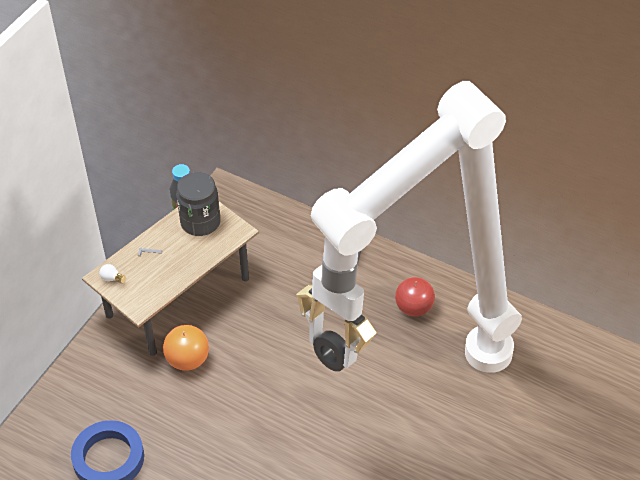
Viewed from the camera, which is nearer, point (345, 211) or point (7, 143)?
point (345, 211)

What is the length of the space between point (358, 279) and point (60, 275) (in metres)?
0.83

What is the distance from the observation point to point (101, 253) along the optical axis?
297.9 cm

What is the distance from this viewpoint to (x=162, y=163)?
336.1cm

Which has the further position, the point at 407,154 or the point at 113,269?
the point at 113,269

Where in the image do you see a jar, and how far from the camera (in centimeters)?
(198, 204), 216.2 centimeters

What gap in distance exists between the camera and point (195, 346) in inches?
84.65

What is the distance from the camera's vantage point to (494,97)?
350.1 cm

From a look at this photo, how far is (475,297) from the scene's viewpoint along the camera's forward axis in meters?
2.11

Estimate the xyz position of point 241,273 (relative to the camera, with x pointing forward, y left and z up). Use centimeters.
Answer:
(230.3, 14.0, -6.0)

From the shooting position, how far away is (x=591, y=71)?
11.685 ft

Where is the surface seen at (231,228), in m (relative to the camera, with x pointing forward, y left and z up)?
(2.238, 0.153, 0.020)

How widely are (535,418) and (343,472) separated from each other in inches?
13.03

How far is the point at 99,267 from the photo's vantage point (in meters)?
2.19

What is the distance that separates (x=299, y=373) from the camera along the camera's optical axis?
2.19 meters

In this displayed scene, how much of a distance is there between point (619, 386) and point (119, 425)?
2.721ft

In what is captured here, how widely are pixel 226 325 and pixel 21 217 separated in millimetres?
604

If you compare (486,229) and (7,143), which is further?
(7,143)
